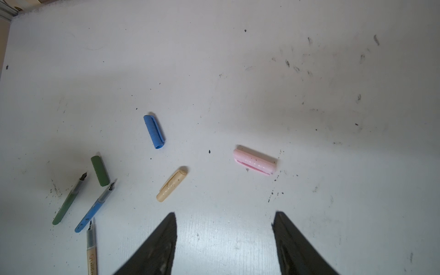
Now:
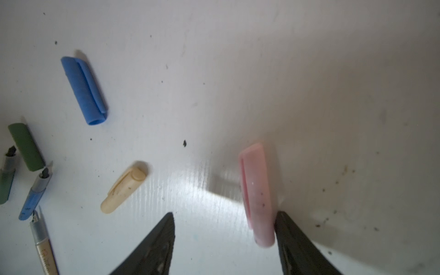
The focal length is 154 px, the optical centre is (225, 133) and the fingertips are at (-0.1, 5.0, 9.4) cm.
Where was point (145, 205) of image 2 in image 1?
[184, 192]
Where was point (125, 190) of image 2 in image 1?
[175, 182]
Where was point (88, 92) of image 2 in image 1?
[156, 131]
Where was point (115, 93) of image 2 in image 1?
[171, 130]
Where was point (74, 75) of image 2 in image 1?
[149, 123]
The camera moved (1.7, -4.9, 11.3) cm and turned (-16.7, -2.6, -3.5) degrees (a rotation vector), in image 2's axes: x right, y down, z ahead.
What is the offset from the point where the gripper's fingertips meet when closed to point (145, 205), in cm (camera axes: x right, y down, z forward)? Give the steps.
In image 1: (184, 192)
Lens distortion: small
With the camera's turn undone = (184, 192) rotated by (16.7, 2.6, 3.5) degrees = (192, 142)
Disparity in y = 142 - 205 = -63 px
Pixels from centre = 142 - 133 = 9 px
Depth = (focal length · move down - pixels from centre · move ahead) / disparity = (154 · (-4.9) - 9 · 11.3) / (-63) = (-754.6 - 101.7) / (-63) = -856.3 / (-63) = 13.6 cm
Right of the camera ≈ -7.1 cm
Down from the camera ≈ 6.0 cm
Offset = (right, down, depth) - fingertips = (-7.1, 6.0, 13.6) - (-0.1, 5.0, 9.4) = (-7.0, 1.0, 4.2) cm
Would the fingertips close on that exact spot? no
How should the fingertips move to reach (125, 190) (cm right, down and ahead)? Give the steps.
In image 1: (175, 182)
Lens distortion: small
With the camera's turn undone = (175, 182) rotated by (16.7, 2.6, 3.5) degrees = (183, 133)
Disparity in x = 183 - 125 = 58 px
Pixels from centre = 183 - 225 = -42 px
Depth = (focal length · move right - pixels from centre · move ahead) / disparity = (154 · 1.7 - (-42) · 11.3) / 58 = (261.8 - (-474.6)) / 58 = 736.4 / 58 = 12.7 cm
Right of the camera ≈ -8.3 cm
Down from the camera ≈ 4.4 cm
Offset = (right, down, depth) - fingertips = (-8.3, 4.4, 12.7) - (-0.1, 5.0, 9.4) = (-8.2, -0.6, 3.3) cm
Would the fingertips close on that exact spot? no
